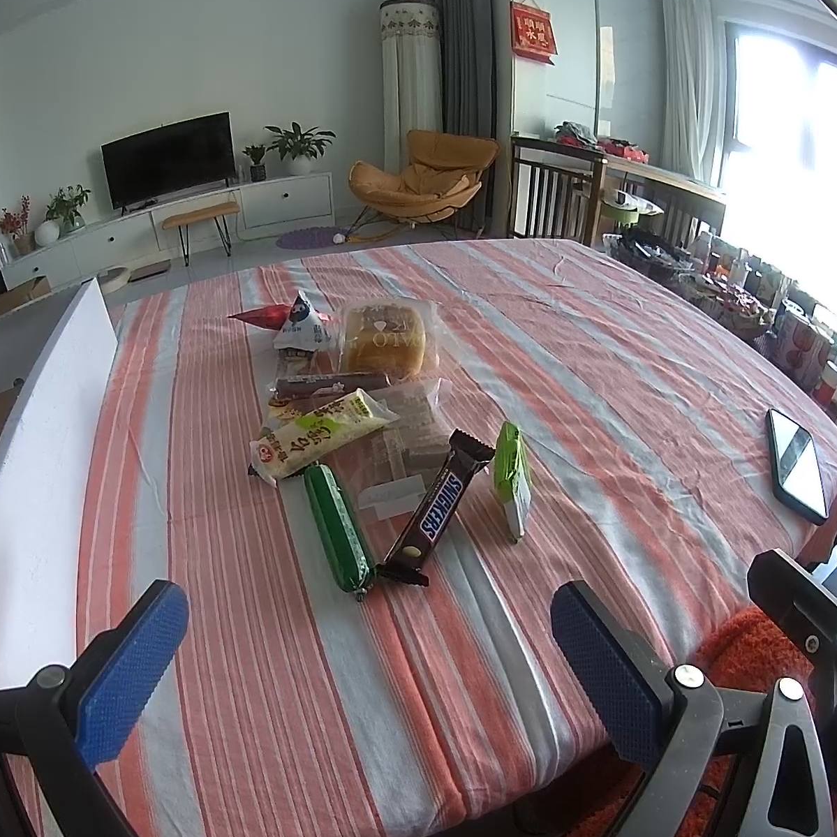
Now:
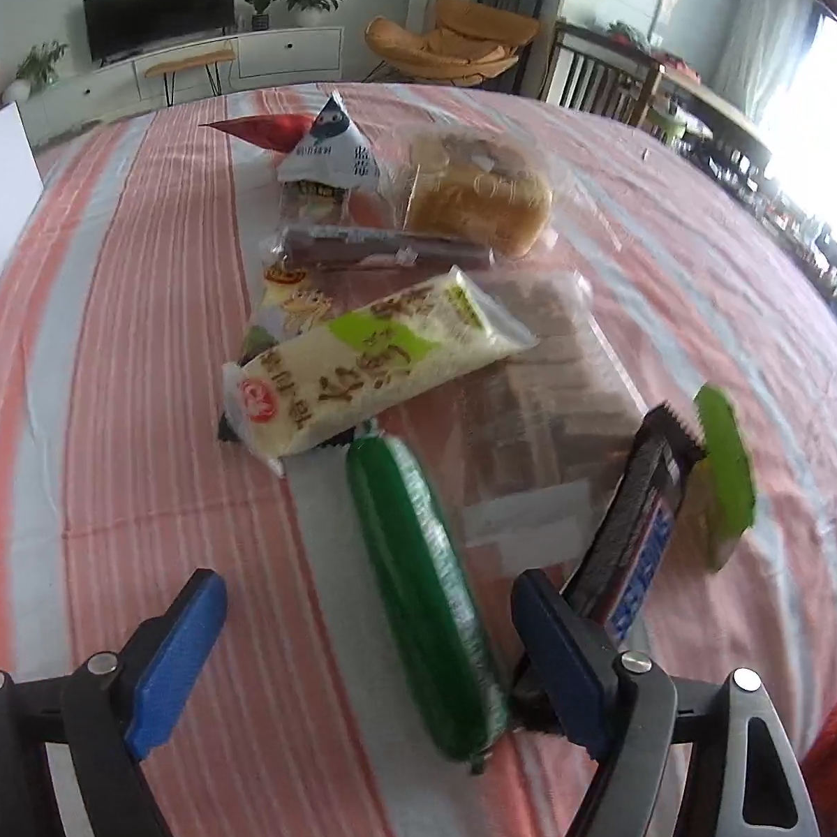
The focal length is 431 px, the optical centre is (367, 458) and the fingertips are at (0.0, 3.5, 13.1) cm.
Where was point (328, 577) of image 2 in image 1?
[297, 528]
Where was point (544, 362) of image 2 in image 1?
[403, 427]
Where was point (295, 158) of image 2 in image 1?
[282, 334]
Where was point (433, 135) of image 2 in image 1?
[358, 310]
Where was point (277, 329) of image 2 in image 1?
[275, 426]
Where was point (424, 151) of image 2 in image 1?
[351, 322]
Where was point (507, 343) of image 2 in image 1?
[381, 420]
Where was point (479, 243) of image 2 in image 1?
[380, 373]
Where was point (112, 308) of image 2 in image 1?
[187, 421]
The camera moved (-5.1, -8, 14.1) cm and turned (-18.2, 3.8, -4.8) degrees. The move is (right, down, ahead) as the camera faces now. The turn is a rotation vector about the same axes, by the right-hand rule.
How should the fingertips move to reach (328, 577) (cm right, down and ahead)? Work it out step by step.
Same point in image 1: (297, 528)
Lens distortion: small
With the camera's turn undone = (297, 528) rotated by (18.2, -3.8, 4.8) degrees = (267, 383)
Disparity in y = 383 − 577 = -194 px
Pixels from centre = 383 − 458 = -75 px
Depth = (focal length × move down − pixels from centre × move ahead) / disparity = (431 × (-8) − (-75) × 14.1) / (-194) = (-3448 − (-1057.5)) / (-194) = -2390.5 / (-194) = 12.3 cm
Right of the camera = (x − centre x) × depth / focal length = (328 − 367) × 12.3 / 431 = -1.1 cm
Down from the camera = (y − centre y) × depth / focal length = (577 − 458) × 12.3 / 431 = 3.4 cm
From the fingertips = (right, down, depth) − fingertips = (-1.1, 3.4, 12.3) − (0.0, 3.5, 13.1) = (-1.1, -0.1, -0.8) cm
Is that point where the fingertips would close? yes
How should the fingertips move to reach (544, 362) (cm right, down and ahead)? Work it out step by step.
Same point in image 1: (403, 427)
Lens distortion: too large to triangulate
Depth ≈ 13.9 cm
Right of the camera ≈ 6.2 cm
Down from the camera ≈ -3.4 cm
From the fingertips = (right, down, depth) − fingertips = (6.2, -3.4, 13.9) − (0.0, 3.5, 13.1) = (6.2, -6.9, 0.8) cm
Is that point where the fingertips would close? no
